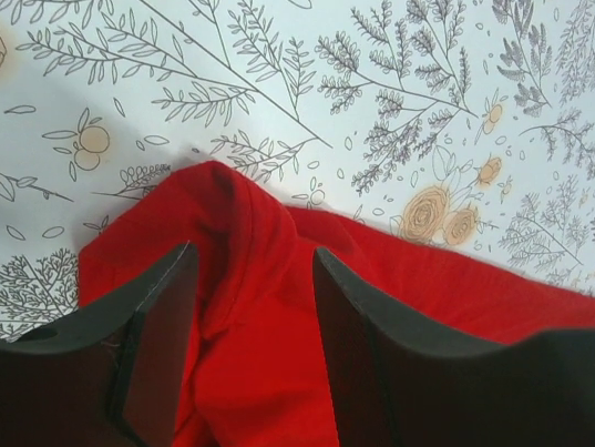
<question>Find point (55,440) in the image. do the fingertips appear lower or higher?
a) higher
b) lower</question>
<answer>a) higher</answer>
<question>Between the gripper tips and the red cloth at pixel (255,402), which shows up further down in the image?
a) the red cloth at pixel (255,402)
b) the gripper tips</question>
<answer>a) the red cloth at pixel (255,402)</answer>
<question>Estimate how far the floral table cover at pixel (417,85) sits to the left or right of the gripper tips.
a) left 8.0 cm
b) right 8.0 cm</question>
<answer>b) right 8.0 cm</answer>
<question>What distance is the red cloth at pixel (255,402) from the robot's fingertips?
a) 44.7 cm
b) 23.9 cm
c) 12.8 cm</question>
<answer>c) 12.8 cm</answer>
